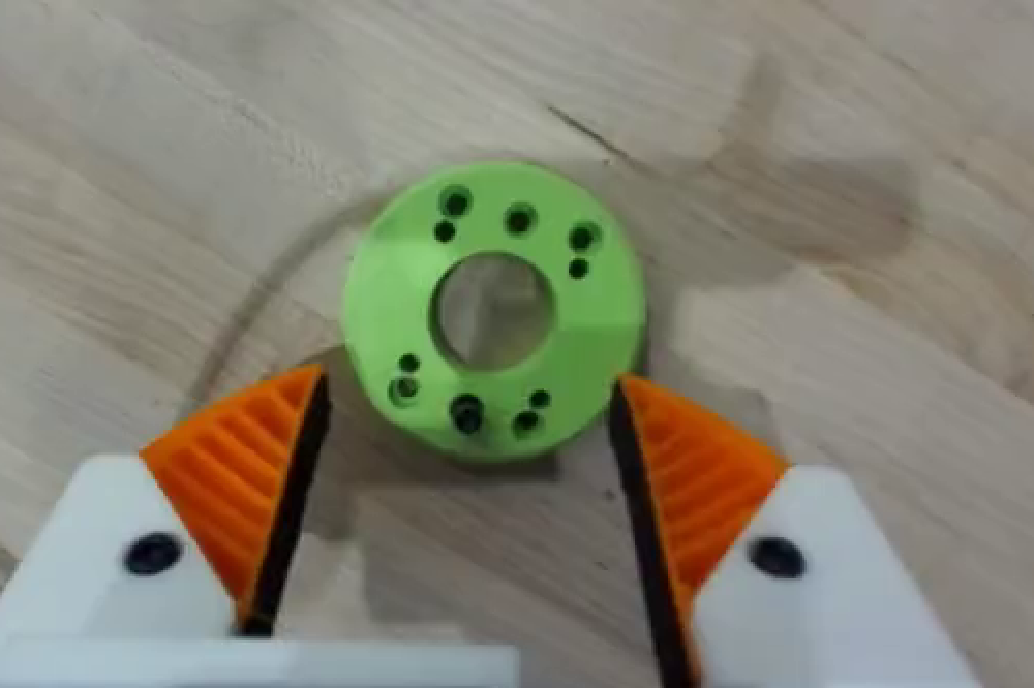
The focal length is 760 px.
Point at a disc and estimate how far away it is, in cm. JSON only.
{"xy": [493, 391], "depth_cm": 22.2}
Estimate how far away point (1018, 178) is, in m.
0.225
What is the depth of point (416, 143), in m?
0.231
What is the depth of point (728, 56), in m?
0.224
